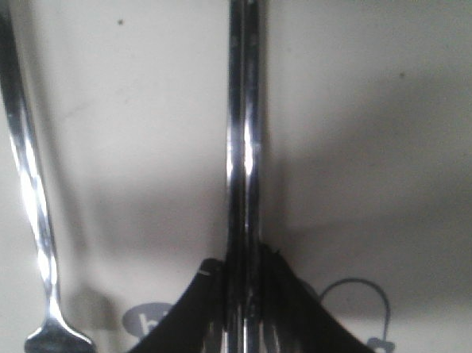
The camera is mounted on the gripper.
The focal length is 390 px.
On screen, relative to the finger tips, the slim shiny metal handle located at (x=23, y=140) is higher.
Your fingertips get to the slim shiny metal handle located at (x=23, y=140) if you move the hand 67 mm left, 41 mm up and 16 mm forward.
